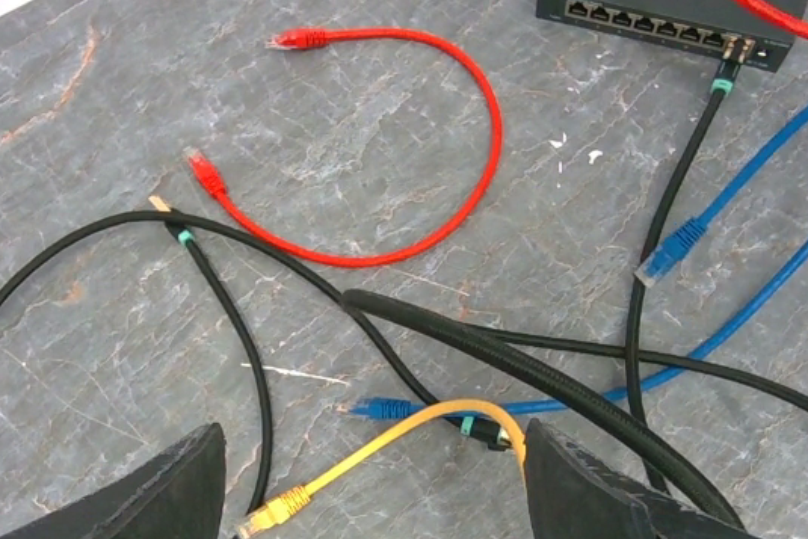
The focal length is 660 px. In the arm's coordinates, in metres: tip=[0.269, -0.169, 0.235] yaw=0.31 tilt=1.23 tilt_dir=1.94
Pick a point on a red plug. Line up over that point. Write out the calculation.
Red plug: pixel (203, 169)
Going straight down, the gripper lands at: (443, 529)
Gap right in the picture ≈ -0.153 m
Gap up in the picture ≈ 0.234 m
Picture right, in the arm's axes = (cos(yaw), sin(yaw)) = (cos(0.31), sin(0.31)) = (0.952, 0.305)
Picture up, in the arm's axes = (-sin(yaw), cos(yaw)) = (-0.305, 0.952)
Move = gap right × picture right + gap up × picture up = -0.153 × (0.952, 0.305) + 0.234 × (-0.305, 0.952) = (-0.217, 0.176) m
Goal = tip + move = (0.269, -0.169) + (-0.217, 0.176) = (0.052, 0.007) m
Length of the move = √((-0.217)² + 0.176²) = 0.279 m
Lined up already (within 0.02 m)? 0.279 ≥ 0.02, so no
